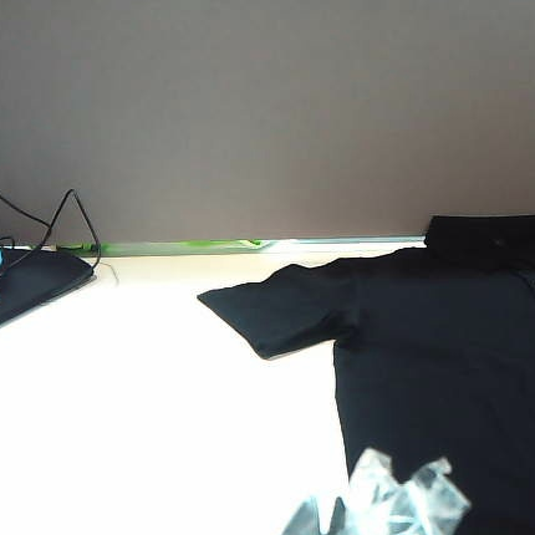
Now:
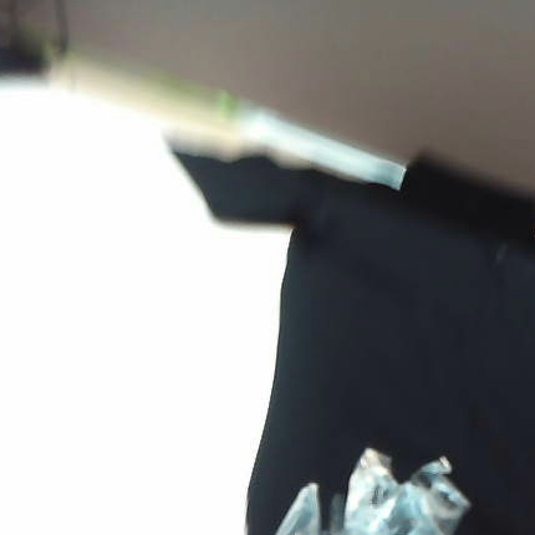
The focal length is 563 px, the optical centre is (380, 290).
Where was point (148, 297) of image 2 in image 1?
[218, 449]
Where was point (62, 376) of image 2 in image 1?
out of view
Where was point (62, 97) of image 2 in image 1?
[109, 297]
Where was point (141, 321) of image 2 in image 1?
[216, 474]
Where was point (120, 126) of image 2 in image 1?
[162, 302]
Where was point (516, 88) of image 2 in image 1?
[495, 126]
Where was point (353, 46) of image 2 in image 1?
[335, 152]
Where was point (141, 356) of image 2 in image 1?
[223, 507]
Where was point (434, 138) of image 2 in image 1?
[439, 199]
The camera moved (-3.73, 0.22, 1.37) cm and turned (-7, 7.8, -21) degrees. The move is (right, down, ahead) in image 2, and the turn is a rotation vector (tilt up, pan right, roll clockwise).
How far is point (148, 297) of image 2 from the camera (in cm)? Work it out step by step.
Match in image 1: (218, 449)
Lens distortion: small
Without the rotation = (218, 449) rotated by (7, -7.8, 21) degrees = (101, 301)
Disparity in x = 101 − 148 = -47 px
Pixels from centre = 101 − 380 = -279 px
Depth = (focal length × move right − pixels from centre × move ahead) ÷ disparity = (563 × (-3.73) − (-279) × 1.37) ÷ (-47) = (-2099.99 − (-382.23)) ÷ (-47) = -1717.76 ÷ (-47) = 36.5 cm
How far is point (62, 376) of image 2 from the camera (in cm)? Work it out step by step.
Match in image 1: out of view, so can't triangulate
Estimated depth ≈ 28.4 cm
